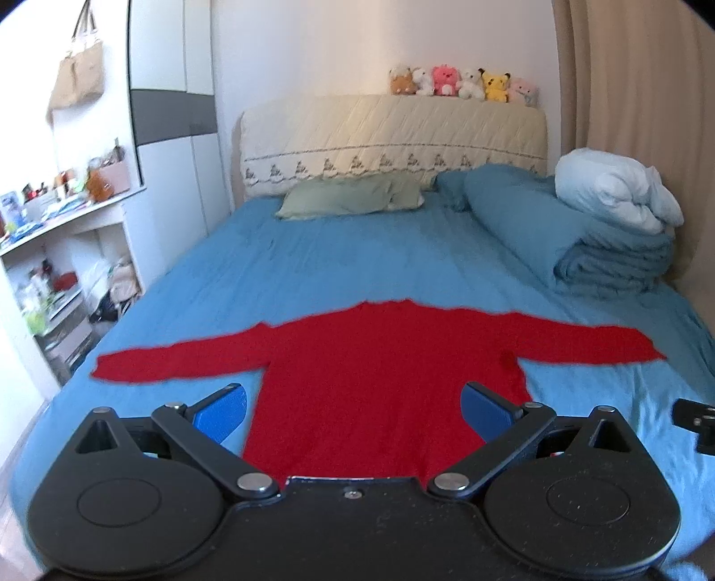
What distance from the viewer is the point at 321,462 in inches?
17.19

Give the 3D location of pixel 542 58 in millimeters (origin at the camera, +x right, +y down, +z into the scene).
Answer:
(1340, -1800, 1578)

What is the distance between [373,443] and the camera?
0.463m

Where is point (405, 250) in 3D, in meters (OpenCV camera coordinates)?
(0.183, -0.220, 1.179)

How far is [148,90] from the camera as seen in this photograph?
111.2 centimetres

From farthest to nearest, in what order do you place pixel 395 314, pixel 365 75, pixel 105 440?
pixel 365 75
pixel 395 314
pixel 105 440

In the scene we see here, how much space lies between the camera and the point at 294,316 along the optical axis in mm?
836

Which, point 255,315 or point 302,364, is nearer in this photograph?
point 302,364

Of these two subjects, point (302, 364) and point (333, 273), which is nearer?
point (302, 364)

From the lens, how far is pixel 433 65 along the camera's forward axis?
1733 millimetres

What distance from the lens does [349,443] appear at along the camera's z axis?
467mm

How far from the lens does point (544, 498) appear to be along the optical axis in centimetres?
5.0

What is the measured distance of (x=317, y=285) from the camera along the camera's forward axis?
3.216 ft

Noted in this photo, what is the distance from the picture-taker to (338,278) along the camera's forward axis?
1015mm

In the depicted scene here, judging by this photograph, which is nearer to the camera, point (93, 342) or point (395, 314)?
point (395, 314)

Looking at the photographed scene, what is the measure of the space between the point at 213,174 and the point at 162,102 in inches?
29.68

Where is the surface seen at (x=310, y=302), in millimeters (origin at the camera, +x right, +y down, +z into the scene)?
(-118, -24, 896)

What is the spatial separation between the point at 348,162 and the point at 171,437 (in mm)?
2119

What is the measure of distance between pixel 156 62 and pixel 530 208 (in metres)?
1.832

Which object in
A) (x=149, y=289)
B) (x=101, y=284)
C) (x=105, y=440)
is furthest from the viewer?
(x=101, y=284)

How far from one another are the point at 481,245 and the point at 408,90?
1316 millimetres

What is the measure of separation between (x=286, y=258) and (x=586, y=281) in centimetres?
101.0

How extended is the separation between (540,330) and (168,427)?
0.784 meters
